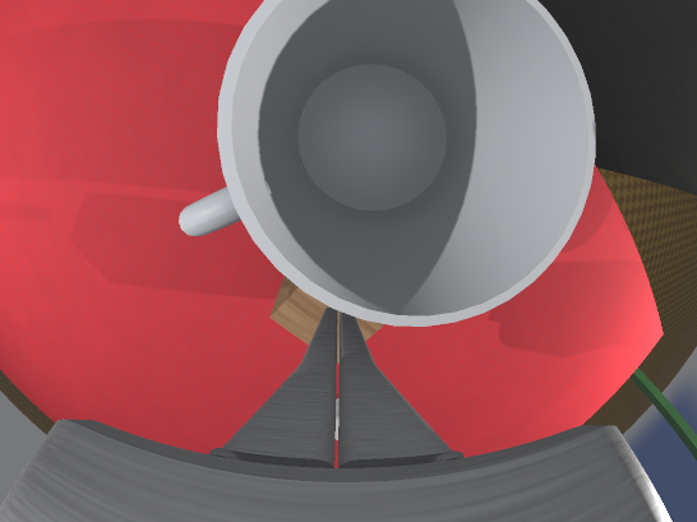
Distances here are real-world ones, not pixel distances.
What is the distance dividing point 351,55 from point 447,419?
0.29 m

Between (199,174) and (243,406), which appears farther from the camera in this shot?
(243,406)

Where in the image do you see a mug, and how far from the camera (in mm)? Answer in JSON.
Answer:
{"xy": [402, 134], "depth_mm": 147}

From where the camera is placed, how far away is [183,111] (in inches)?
5.45

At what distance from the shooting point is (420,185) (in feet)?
0.52

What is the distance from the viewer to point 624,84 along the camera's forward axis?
24.5cm

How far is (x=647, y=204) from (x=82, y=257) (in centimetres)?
215.1

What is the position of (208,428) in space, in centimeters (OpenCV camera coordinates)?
(-13.6, 16.9, 24.4)

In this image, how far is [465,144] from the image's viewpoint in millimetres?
126

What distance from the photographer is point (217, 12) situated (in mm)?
116

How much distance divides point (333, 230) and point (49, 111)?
9.53 inches

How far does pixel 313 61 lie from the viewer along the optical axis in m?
0.09

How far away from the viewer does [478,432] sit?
0.852 ft

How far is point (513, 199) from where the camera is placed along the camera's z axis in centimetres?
8.5

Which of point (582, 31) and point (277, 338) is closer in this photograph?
point (277, 338)

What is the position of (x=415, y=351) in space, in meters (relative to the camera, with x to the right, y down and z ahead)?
(0.049, 0.066, 0.208)

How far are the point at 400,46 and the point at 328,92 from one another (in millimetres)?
49

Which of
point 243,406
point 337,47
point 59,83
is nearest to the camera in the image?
point 337,47
